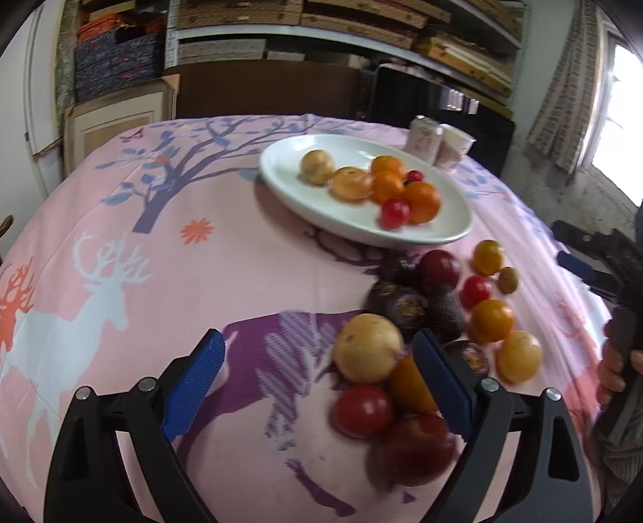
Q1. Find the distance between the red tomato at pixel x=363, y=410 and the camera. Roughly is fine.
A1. Roughly 4 inches.

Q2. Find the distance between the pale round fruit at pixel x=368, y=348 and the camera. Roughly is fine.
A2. Roughly 5 inches.

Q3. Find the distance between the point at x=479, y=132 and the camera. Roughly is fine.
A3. Roughly 43 inches.

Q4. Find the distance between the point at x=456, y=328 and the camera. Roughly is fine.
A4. Roughly 6 inches.

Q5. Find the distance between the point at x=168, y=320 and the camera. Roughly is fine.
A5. Roughly 6 inches.

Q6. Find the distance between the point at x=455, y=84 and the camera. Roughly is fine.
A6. Roughly 40 inches.

